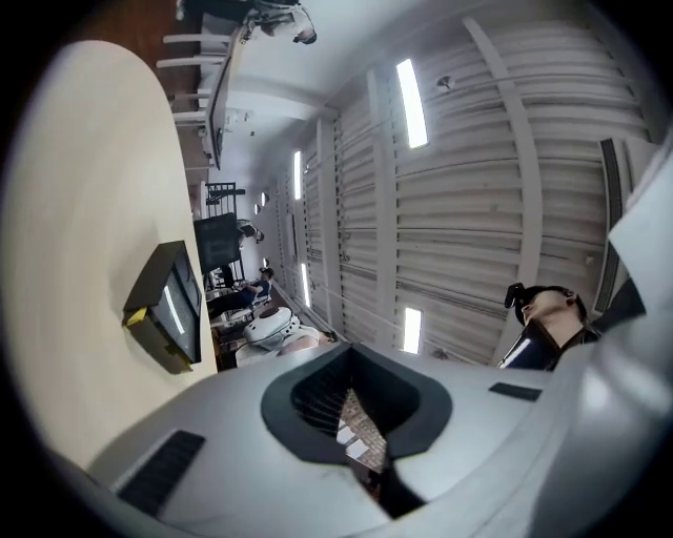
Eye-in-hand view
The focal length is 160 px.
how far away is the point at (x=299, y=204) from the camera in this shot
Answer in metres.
Its depth is about 4.495 metres.
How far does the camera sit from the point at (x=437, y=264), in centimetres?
I'd estimate 181.8 centimetres.
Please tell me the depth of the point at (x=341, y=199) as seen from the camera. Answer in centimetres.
I'd say 316.4 centimetres.
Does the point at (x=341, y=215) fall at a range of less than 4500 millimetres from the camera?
yes
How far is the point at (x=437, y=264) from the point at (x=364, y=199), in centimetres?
About 163.8 centimetres, straight-line.
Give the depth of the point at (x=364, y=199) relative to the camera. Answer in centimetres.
265.4 centimetres from the camera.
